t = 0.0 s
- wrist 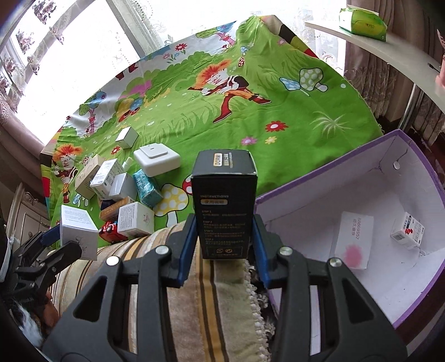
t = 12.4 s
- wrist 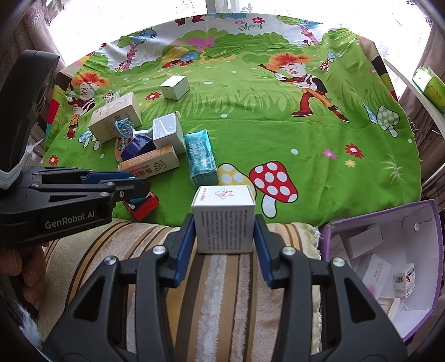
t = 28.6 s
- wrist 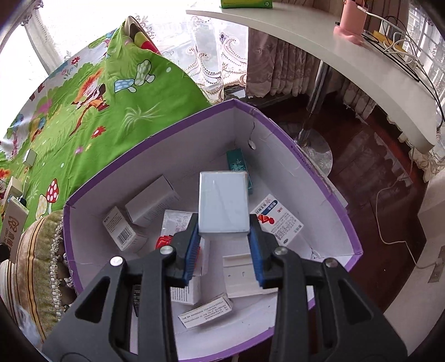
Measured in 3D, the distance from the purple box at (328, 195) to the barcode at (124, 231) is twenty-seven centimetres.
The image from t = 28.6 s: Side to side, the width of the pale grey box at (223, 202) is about three centimetres.
